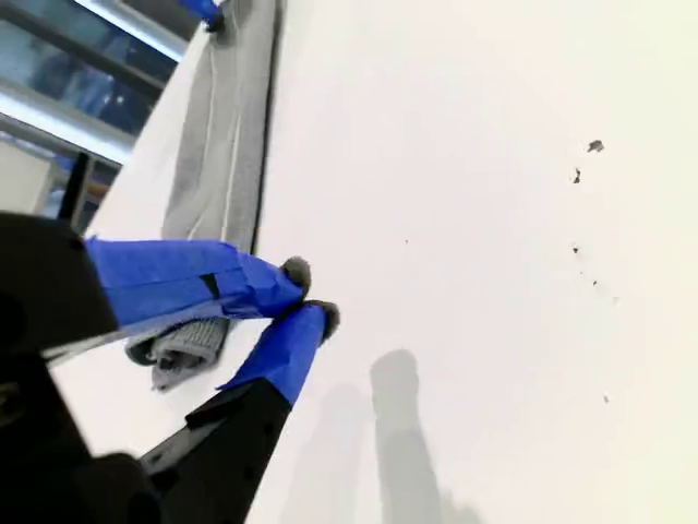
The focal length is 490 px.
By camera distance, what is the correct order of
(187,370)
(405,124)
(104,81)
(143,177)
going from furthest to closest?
(104,81) > (143,177) > (187,370) > (405,124)

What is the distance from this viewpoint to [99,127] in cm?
254.5

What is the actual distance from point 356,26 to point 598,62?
15.5 centimetres

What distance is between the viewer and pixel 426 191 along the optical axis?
0.178 meters

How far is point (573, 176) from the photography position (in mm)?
134

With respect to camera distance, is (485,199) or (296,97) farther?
(296,97)

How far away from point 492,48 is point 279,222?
0.136m

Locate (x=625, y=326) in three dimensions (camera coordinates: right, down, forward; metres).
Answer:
(0.061, 0.015, 0.112)

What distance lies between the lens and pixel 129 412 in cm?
34.9

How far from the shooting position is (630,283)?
0.114m

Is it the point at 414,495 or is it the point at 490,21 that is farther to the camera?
the point at 490,21

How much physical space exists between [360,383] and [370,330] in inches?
0.75

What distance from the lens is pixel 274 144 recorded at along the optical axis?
11.73 inches

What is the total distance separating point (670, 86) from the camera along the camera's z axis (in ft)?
0.393

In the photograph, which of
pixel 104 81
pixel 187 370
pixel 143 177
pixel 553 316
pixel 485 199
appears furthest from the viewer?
pixel 104 81

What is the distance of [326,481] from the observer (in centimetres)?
17.1

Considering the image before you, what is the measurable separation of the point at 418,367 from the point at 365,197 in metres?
0.081

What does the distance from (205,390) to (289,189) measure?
0.382ft

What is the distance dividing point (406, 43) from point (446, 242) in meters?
0.105

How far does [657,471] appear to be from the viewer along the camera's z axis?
98 mm

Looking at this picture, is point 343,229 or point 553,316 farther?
point 343,229

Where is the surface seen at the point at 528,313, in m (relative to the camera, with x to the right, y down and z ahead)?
(0.047, 0.014, 0.132)

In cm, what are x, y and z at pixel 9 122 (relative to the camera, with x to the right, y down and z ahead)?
(-165.2, -66.5, 236.9)
